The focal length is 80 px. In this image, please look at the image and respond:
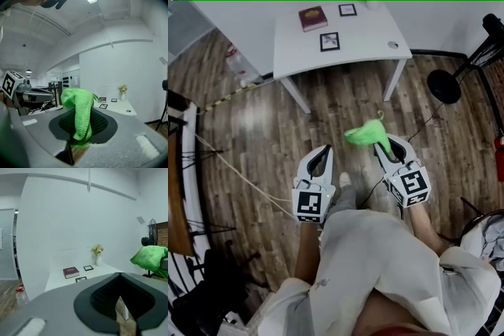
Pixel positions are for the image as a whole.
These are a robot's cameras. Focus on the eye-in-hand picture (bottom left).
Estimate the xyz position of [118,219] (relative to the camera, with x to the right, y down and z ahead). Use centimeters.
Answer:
(63.4, -62.7, 134.8)

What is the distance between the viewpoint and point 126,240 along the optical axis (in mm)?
1453

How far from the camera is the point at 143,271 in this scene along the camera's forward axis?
5.510 ft

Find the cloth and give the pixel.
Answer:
(152, 257)

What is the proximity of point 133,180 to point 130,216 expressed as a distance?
110.3 centimetres

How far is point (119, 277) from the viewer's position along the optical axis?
100 mm

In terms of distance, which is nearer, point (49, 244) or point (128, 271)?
point (49, 244)

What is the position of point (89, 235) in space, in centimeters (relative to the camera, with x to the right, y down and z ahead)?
(7.8, -25.3, 123.8)

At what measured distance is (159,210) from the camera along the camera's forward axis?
1.007 metres

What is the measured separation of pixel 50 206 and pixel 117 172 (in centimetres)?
156.3

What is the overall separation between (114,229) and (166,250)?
4.436 feet

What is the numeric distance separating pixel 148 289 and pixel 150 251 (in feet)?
0.340

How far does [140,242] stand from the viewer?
1597mm

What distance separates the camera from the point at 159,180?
2.493 feet

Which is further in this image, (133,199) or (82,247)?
(133,199)

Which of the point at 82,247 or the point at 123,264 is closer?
the point at 82,247

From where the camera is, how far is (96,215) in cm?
122.5

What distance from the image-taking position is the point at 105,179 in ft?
3.662
